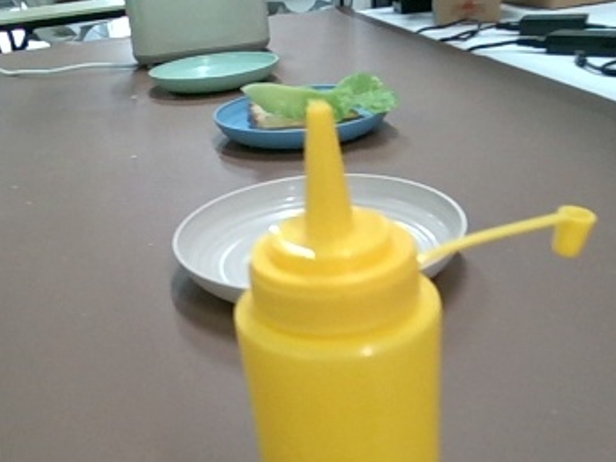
1. Which of these is closer to the viewer: the spot at pixel [274, 190] or the spot at pixel [373, 269]? Use a full sentence.
Between the spot at pixel [274, 190] and the spot at pixel [373, 269], the lens is nearest to the spot at pixel [373, 269].
2. Please give distance of the spot at pixel [405, 104] from the spot at pixel [495, 42]. I need it in inches. Roughly is fine. Use a full sentence.
From the spot at pixel [405, 104] to the spot at pixel [495, 42] it is 18 in.
3. For this image, determine the depth of the spot at pixel [405, 104]. I need it in inches. Roughly is fine. Use a full sentence.
The spot at pixel [405, 104] appears at a camera distance of 34 in.
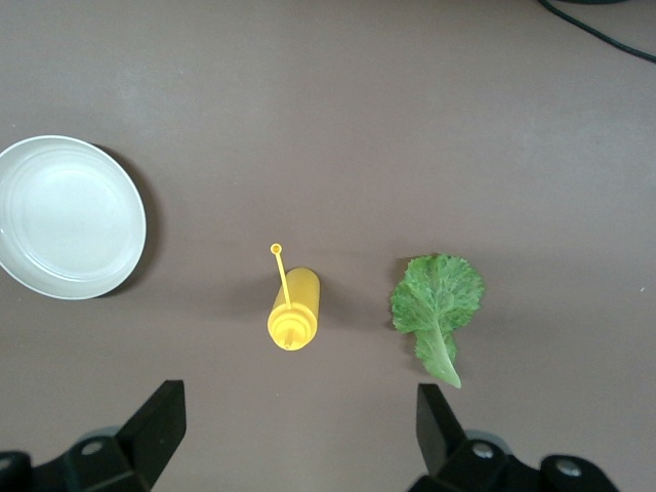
4. Which of these is closer to the viewer: the spot at pixel [597, 370] or the spot at pixel [52, 99]? Use a full sentence.
Between the spot at pixel [597, 370] and the spot at pixel [52, 99], the lens is nearest to the spot at pixel [52, 99].
5. Please give distance of the spot at pixel [2, 374] from the spot at pixel [132, 449]. I need it in inches. Roughly is fine. Use a full sentence.
From the spot at pixel [2, 374] to the spot at pixel [132, 449] it is 23 in.
6. For this image, determine the depth of the spot at pixel [511, 292]. I need it in inches. Roughly is fine. Use a full sentence.
The spot at pixel [511, 292] appears at a camera distance of 21 in.
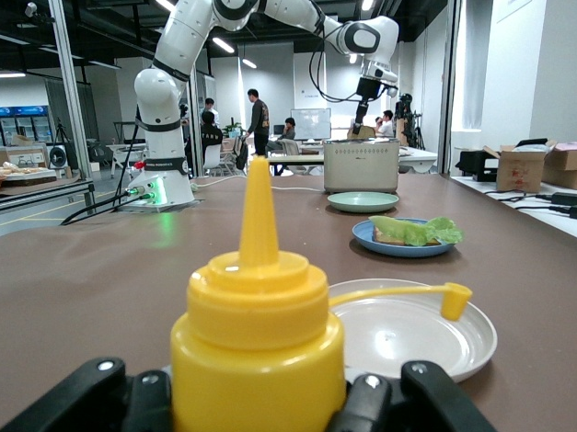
7. Which of these is closer to the viewer: the spot at pixel [157, 217] or the spot at pixel [356, 253]? Use a full sentence.
Between the spot at pixel [157, 217] and the spot at pixel [356, 253], the lens is nearest to the spot at pixel [356, 253].
8. Please give distance of the spot at pixel [356, 253] from the spot at pixel [264, 284]. I need it in inches. Roughly is fine. Use a full sentence.
From the spot at pixel [356, 253] to the spot at pixel [264, 284] it is 23 in.
9. For this image, determine the depth of the spot at pixel [248, 276]. I need it in inches. Roughly is fine. Use a full sentence.
The spot at pixel [248, 276] appears at a camera distance of 3 in.
